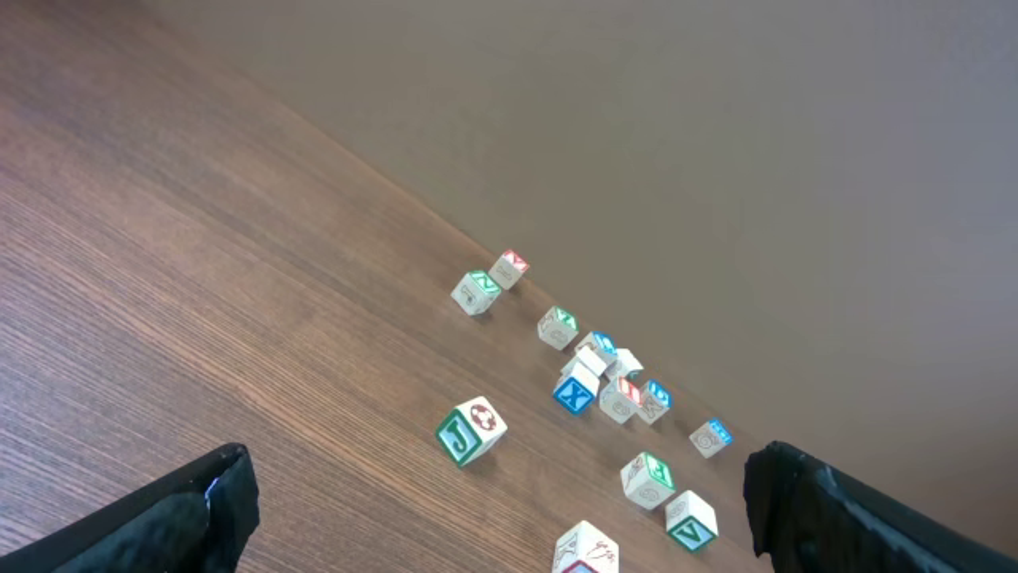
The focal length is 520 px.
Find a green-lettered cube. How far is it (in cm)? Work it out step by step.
Position in the image: (474, 430)
Edge pixels: (445, 448), (495, 411)
Size in the image = sqrt((495 - 445)^2 + (448 - 411)^2) = 62 px
True size: about 4.0 cm
Depth = focal length * true size / size in the image = 520 * 4.0 / 62 = 33.5 cm
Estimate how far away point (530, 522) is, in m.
0.339
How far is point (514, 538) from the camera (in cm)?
32.1
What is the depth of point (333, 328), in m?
0.360
